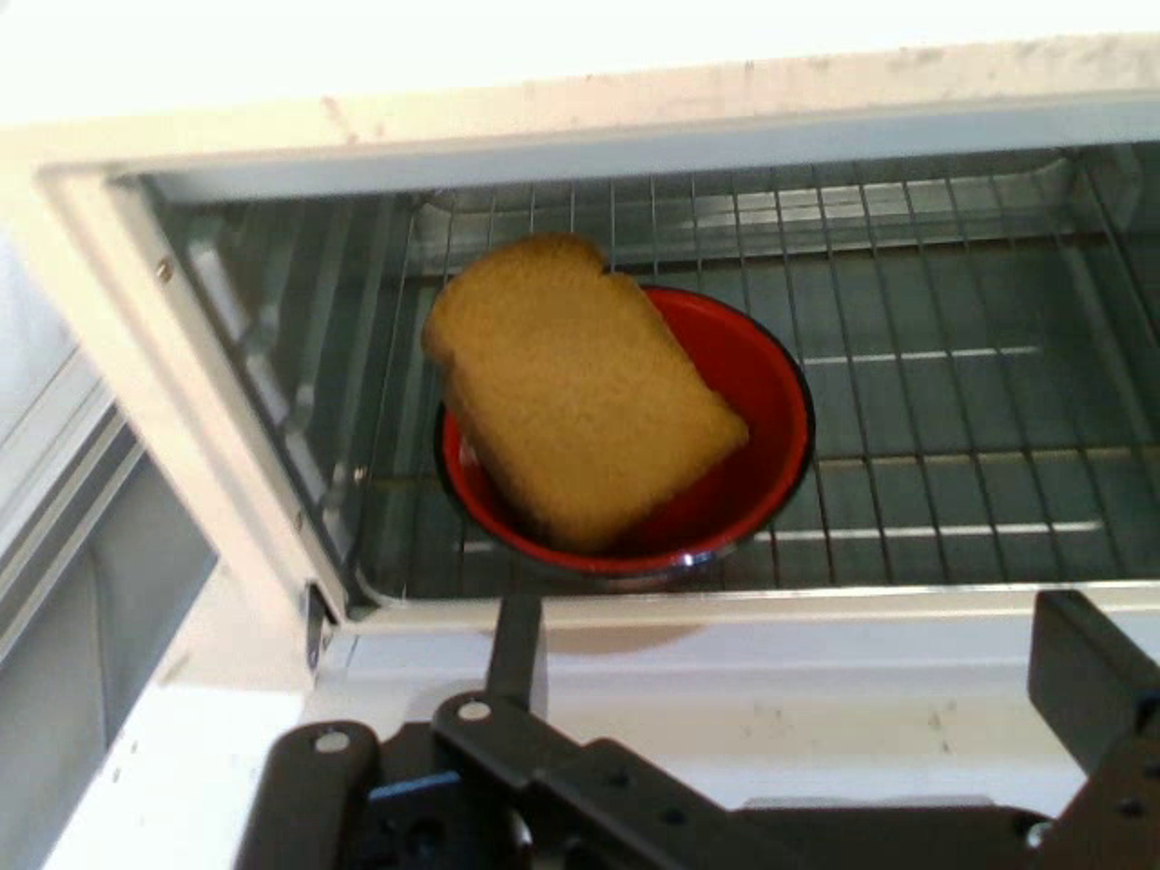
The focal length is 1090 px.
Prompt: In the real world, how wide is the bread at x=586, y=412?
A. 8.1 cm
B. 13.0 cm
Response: B.

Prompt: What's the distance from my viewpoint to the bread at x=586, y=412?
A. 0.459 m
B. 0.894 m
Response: A.

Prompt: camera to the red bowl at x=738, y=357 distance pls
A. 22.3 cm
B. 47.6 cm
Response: B.

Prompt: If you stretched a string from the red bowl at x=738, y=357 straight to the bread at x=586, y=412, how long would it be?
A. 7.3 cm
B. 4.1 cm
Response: A.

